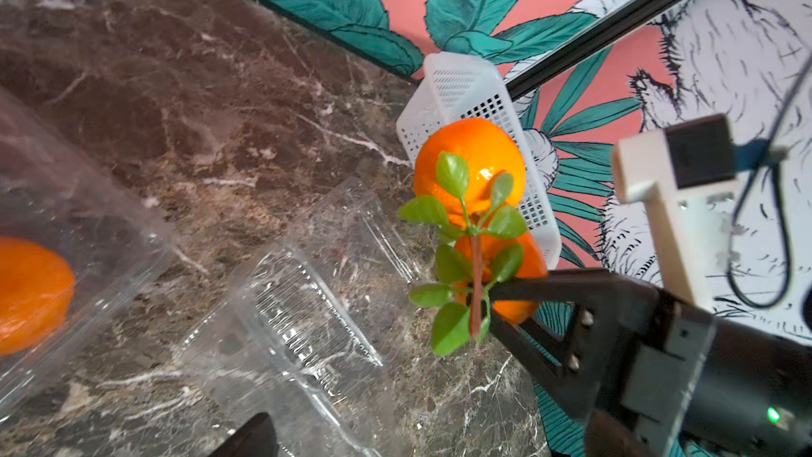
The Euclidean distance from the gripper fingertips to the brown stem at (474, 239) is 0.09 m.
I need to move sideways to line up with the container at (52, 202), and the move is 0.24 m to the left.
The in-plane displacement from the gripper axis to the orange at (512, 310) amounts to 0.05 m to the right and 0.02 m down.
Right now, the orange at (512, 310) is 0.10 m from the gripper tips.
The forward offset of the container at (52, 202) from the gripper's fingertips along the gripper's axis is 0.13 m.
